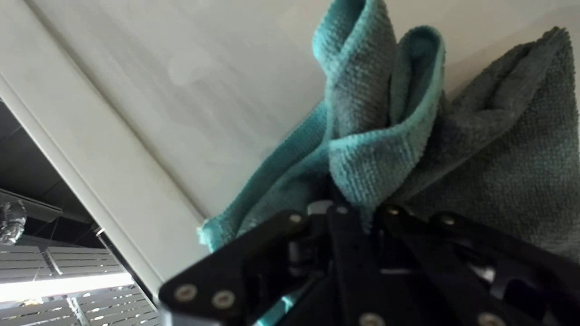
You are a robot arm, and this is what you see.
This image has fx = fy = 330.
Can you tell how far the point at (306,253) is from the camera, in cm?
Close to 12.2 cm.

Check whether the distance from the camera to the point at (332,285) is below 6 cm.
no

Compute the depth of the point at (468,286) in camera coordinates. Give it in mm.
It's 79 mm away.

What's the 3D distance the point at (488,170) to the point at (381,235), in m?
Just about 0.061 m.

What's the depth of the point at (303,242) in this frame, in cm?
About 11.8 cm.

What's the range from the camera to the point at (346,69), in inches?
It's 4.9 in away.

